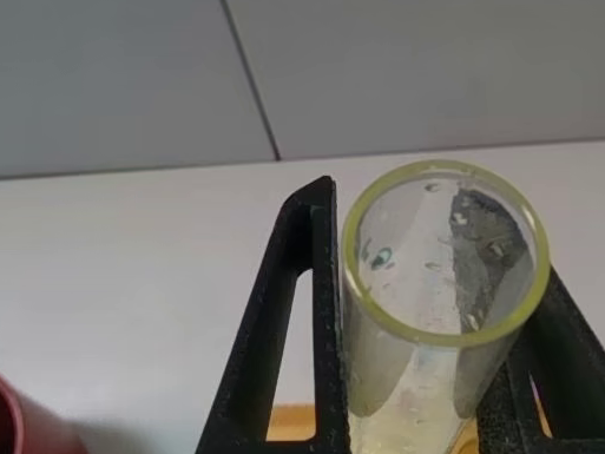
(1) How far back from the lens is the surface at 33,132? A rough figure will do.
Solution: 46 centimetres
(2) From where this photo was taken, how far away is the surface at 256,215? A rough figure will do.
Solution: 47 centimetres
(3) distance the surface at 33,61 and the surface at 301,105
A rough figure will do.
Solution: 14 centimetres
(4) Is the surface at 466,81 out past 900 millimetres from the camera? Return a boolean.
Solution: false
